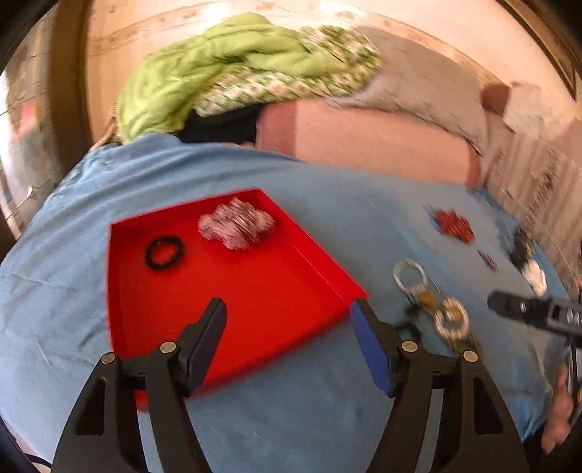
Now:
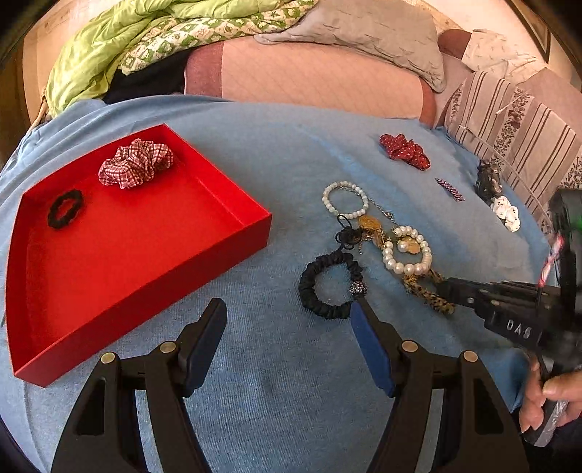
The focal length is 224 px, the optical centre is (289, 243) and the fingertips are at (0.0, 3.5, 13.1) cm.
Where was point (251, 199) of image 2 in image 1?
[349, 277]
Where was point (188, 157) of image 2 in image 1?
[285, 225]
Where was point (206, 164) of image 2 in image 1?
[304, 236]
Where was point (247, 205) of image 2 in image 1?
[345, 282]
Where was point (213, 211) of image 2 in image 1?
[314, 283]
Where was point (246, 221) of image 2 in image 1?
[345, 297]
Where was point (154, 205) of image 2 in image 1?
[257, 268]
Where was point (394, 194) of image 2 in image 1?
[446, 269]
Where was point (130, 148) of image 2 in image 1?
[233, 210]
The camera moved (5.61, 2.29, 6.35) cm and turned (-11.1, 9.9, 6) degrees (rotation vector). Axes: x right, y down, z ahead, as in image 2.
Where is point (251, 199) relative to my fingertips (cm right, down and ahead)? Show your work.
Match in image 1: (349, 277)
Lens distortion: too large to triangulate
Depth ≈ 16.5 cm
Right of the camera = (x − centre x) × depth ÷ focal length = (251 − 289) × 16.5 ÷ 224 = -2.8 cm
Down from the camera = (y − centre y) × depth ÷ focal length = (199 − 243) × 16.5 ÷ 224 = -3.2 cm
Offset = (right, down, depth) − fingertips = (-2.8, -3.2, 16.5) − (0.0, 3.5, 13.1) = (-2.8, -6.7, 3.4) cm
Between the fingers? no
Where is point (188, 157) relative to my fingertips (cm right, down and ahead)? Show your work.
Match in image 1: (285, 225)
Lens distortion: too large to triangulate
Depth ≈ 21.8 cm
Right of the camera ≈ -11.3 cm
Down from the camera ≈ -9.5 cm
Offset = (right, down, depth) − fingertips = (-11.3, -9.5, 21.8) − (0.0, 3.5, 13.1) = (-11.3, -13.0, 8.7) cm
Between the fingers? no
